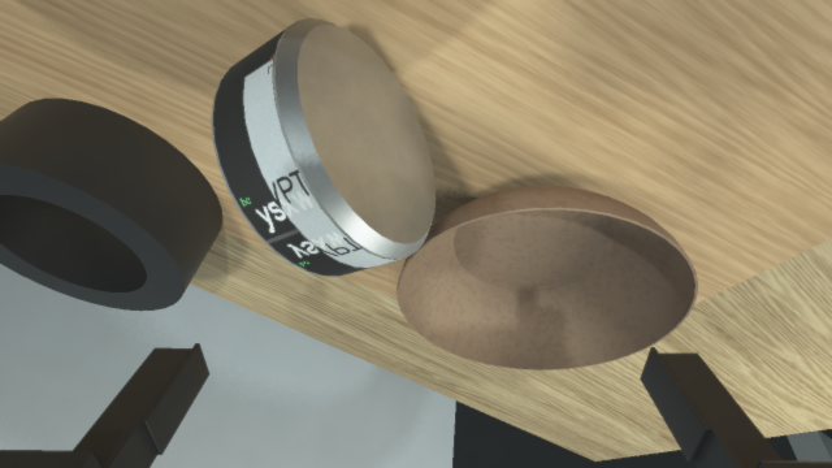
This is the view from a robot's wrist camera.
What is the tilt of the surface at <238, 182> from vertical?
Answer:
56°
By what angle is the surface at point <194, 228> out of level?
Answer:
90°
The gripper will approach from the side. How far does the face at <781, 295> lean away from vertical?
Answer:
90°
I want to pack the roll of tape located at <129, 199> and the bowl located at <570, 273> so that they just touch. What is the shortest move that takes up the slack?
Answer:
11 cm
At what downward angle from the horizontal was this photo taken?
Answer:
42°
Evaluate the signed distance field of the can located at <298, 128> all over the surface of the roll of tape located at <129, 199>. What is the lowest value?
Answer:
9 cm
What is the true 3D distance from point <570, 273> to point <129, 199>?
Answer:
23 cm
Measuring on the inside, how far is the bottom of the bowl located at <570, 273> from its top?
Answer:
4 cm
